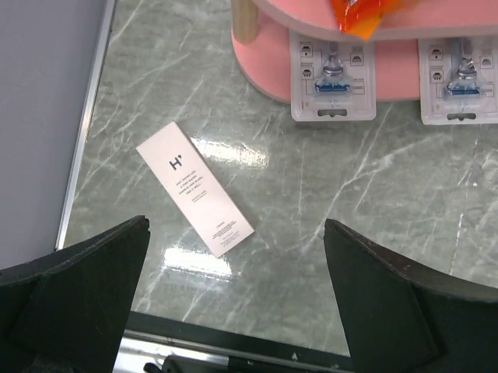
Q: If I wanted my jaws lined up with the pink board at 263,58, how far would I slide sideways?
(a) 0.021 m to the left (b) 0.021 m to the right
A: b
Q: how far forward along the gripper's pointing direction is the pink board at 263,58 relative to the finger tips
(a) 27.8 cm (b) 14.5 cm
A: a
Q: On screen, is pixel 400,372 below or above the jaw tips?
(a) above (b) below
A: b
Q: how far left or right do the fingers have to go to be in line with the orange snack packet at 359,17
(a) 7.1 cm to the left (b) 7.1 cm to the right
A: b
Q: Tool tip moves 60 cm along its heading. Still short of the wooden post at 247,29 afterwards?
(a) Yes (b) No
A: b
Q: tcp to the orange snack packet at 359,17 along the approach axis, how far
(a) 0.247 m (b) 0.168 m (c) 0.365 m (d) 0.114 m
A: d
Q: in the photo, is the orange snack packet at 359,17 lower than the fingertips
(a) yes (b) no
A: b
